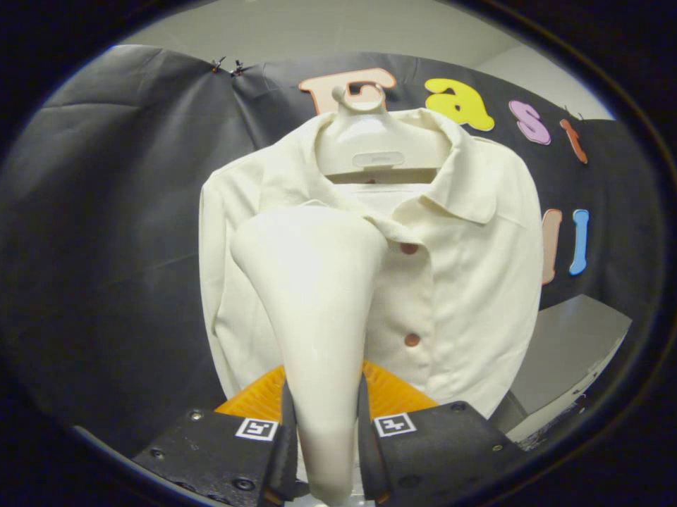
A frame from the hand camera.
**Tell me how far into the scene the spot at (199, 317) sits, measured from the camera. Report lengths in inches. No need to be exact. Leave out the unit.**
13

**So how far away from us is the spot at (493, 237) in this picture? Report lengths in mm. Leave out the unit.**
187

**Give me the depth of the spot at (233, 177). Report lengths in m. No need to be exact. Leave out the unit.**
0.20

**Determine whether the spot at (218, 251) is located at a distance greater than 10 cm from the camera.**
Yep.

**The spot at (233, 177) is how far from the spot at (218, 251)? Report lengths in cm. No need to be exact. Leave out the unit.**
9

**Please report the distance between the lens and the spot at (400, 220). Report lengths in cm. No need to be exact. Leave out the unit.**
18

